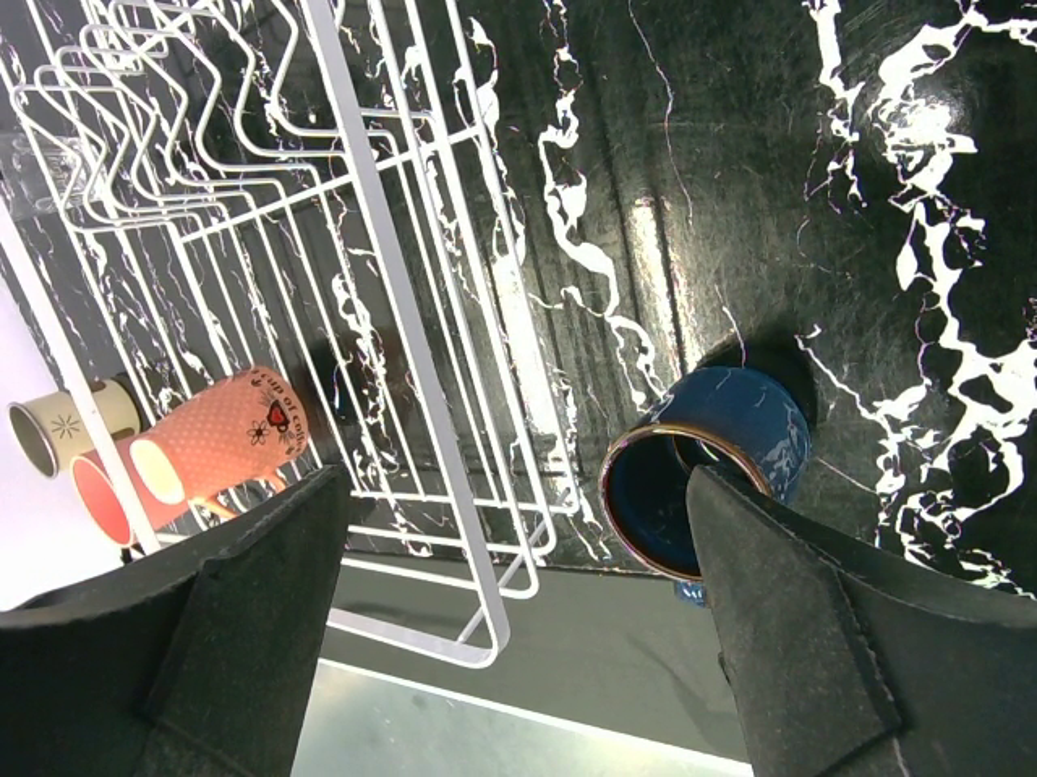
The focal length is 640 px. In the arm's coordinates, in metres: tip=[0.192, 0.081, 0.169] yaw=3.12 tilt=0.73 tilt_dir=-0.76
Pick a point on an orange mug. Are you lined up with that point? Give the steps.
Orange mug: at (243, 428)
Going straight down, the gripper lands at: (726, 318)
Gap right in the picture: about -0.262 m
Gap up in the picture: about -0.092 m
Picture right, in the arm's axes = (cos(yaw), sin(yaw)) = (cos(3.12), sin(3.12)) = (-1.000, 0.022)
Picture up, in the arm's axes = (-sin(yaw), cos(yaw)) = (-0.022, -1.000)
Move = gap right * picture right + gap up * picture up = -0.262 * (-1.000, 0.022) + (-0.092) * (-0.022, -1.000) = (0.264, 0.086) m
New position = tip + move = (0.192, 0.081) + (0.264, 0.086) = (0.456, 0.167) m
Distance to move = sqrt(0.264^2 + 0.086^2) = 0.278 m
Lined up (within 0.02 m)? 0.278 >= 0.02, so no
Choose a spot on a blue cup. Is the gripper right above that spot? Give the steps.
Blue cup: at (733, 420)
Going straight down, the gripper lands at: (726, 318)
Gap right in the picture: about 0.023 m
Gap up in the picture: about -0.017 m
Picture right, in the arm's axes = (cos(yaw), sin(yaw)) = (cos(3.12), sin(3.12)) = (-1.000, 0.022)
Picture up, in the arm's axes = (-sin(yaw), cos(yaw)) = (-0.022, -1.000)
Move = gap right * picture right + gap up * picture up = 0.023 * (-1.000, 0.022) + (-0.017) * (-0.022, -1.000) = (-0.023, 0.018) m
New position = tip + move = (0.192, 0.081) + (-0.023, 0.018) = (0.169, 0.099) m
Distance to move = sqrt((-0.023)^2 + 0.018^2) = 0.029 m
Lined up (within 0.02 m)? 0.029 >= 0.02, so no
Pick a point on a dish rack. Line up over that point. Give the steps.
Dish rack: at (256, 217)
Going straight down, the gripper lands at: (726, 318)
Gap right in the picture: about -0.310 m
Gap up in the picture: about 0.023 m
Picture right, in the arm's axes = (cos(yaw), sin(yaw)) = (cos(3.12), sin(3.12)) = (-1.000, 0.022)
Picture up, in the arm's axes = (-sin(yaw), cos(yaw)) = (-0.022, -1.000)
Move = gap right * picture right + gap up * picture up = -0.310 * (-1.000, 0.022) + 0.023 * (-0.022, -1.000) = (0.309, -0.030) m
New position = tip + move = (0.192, 0.081) + (0.309, -0.030) = (0.501, 0.051) m
Distance to move = sqrt(0.309^2 + (-0.030)^2) = 0.310 m
Lined up already (within 0.02 m)? 0.310 >= 0.02, so no
